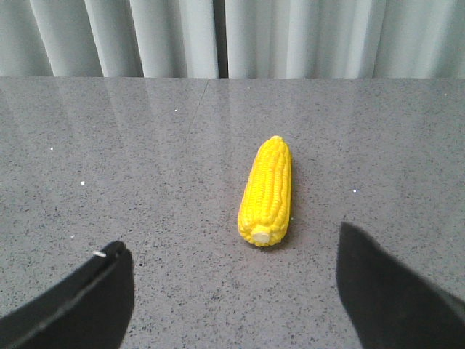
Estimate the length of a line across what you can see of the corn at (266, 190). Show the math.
True span: about 4.7 cm
Endpoints: (246, 186), (290, 196)
Apparent span = sqrt((290 - 246)^2 + (196 - 186)^2) = 45 px
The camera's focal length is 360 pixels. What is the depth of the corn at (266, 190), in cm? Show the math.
Depth = focal length * true span / apparent span = 360 * 4.7 / 45 = 37.6 cm
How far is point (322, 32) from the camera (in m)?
0.663
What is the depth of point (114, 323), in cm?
9.9
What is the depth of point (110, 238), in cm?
37.8
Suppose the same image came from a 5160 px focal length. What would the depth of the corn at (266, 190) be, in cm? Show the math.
Depth = focal length * true span / apparent span = 5160 * 4.7 / 45 = 538.9 cm
